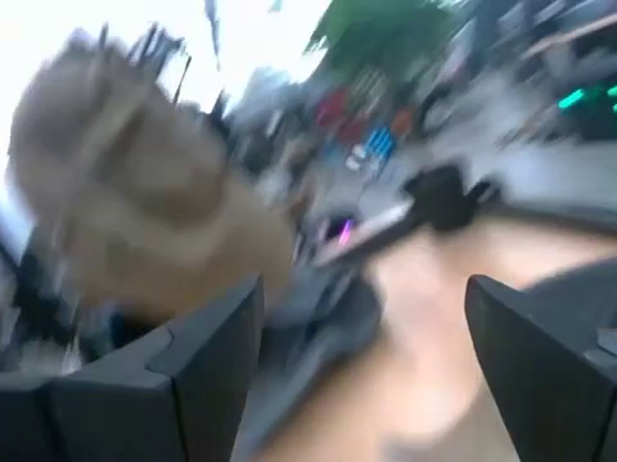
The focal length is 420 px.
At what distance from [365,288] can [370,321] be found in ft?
0.129

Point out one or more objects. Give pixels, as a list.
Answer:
- tan hat (130, 193)

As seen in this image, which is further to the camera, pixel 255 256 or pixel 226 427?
pixel 255 256

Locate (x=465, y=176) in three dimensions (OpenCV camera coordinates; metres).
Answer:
(0.256, -0.089, 0.663)

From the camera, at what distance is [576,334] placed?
7.0cm

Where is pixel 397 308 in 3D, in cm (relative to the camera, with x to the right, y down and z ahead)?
(11.2, 9.7, 51.7)

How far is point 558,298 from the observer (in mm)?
292

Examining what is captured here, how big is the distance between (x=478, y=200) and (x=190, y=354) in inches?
27.27

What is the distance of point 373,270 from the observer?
661 mm

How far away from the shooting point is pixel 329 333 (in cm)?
47.3

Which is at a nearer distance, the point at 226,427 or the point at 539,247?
the point at 226,427

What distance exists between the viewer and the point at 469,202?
673mm

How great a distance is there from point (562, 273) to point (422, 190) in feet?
1.255

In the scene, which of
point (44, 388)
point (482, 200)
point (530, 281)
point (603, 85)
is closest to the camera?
point (44, 388)

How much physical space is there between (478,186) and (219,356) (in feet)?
2.263

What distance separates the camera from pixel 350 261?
2.463 ft

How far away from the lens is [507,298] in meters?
0.087

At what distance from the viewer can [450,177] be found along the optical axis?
2.128 ft
